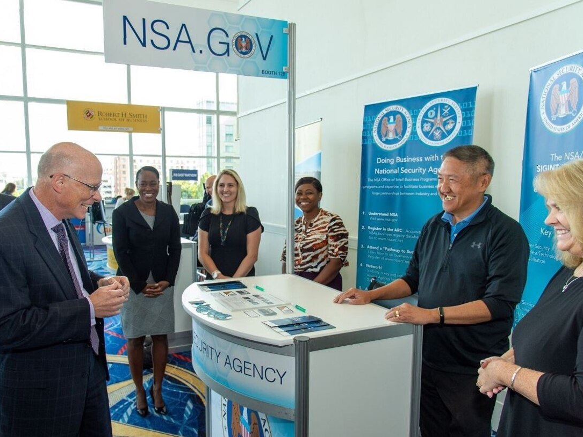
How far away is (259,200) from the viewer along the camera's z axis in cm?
620

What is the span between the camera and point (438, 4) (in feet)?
10.1

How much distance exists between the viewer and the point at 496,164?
275 cm

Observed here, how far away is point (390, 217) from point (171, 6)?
2.08 meters

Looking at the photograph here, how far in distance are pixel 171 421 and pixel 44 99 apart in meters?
9.25

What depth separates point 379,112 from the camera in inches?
131

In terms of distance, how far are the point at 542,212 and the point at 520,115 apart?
2.31ft

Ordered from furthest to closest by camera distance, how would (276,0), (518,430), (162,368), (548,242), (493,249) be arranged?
(276,0) → (162,368) → (548,242) → (493,249) → (518,430)

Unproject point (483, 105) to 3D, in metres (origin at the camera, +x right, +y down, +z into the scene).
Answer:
(1.28, -0.75, 2.81)

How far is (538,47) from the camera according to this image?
2.46 meters

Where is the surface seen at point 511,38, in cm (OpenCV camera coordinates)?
(136, -111, 260)

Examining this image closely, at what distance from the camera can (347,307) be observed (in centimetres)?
180

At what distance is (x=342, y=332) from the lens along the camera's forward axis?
1454mm

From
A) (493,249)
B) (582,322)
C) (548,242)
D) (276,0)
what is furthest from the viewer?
(276,0)

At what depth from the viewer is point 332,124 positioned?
430 centimetres

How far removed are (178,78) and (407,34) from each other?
332 inches

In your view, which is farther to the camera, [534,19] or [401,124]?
[401,124]

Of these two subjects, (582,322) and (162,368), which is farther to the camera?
(162,368)

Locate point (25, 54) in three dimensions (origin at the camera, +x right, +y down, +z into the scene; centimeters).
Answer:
(-587, -363, 932)

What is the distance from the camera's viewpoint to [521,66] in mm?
2558

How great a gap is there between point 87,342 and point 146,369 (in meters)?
2.11

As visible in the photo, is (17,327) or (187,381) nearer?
(17,327)

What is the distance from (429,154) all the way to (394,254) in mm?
818
